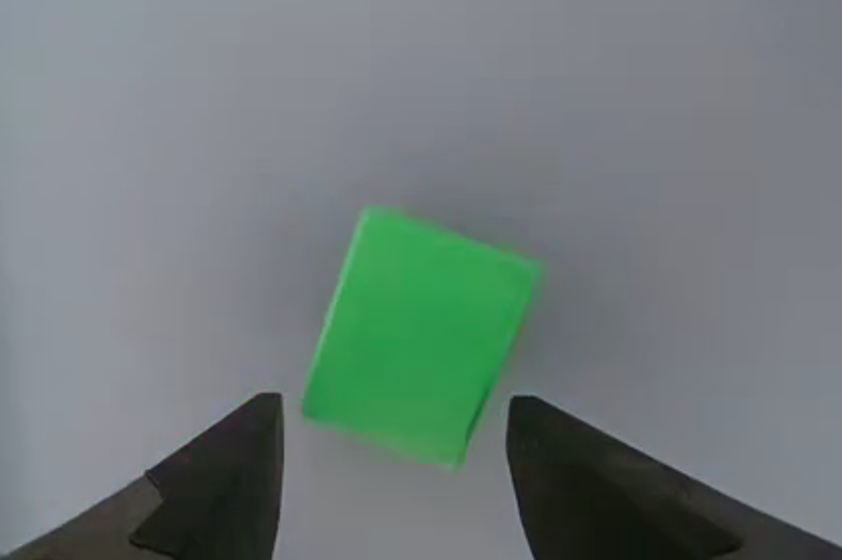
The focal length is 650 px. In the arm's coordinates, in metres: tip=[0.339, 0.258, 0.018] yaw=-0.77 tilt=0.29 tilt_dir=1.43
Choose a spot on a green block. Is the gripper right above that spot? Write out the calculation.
Green block: pixel (417, 337)
Spot straight below the gripper: (401, 430)
Gap right in the picture ≈ 0.003 m
Gap up in the picture ≈ 0.017 m
Picture right, in the arm's axes = (cos(yaw), sin(yaw)) = (cos(-0.77), sin(-0.77)) = (0.718, -0.696)
Picture up, in the arm's axes = (-sin(yaw), cos(yaw)) = (0.696, 0.718)
Move = gap right × picture right + gap up × picture up = 0.003 × (0.718, -0.696) + 0.017 × (0.696, 0.718) = (0.014, 0.010) m
Target = tip + move = (0.339, 0.258) + (0.014, 0.010) = (0.353, 0.268) m
Distance to move = √(0.014² + 0.010²) = 0.017 m
Lined up (within 0.02 m)? 0.017 < 0.02, so yes
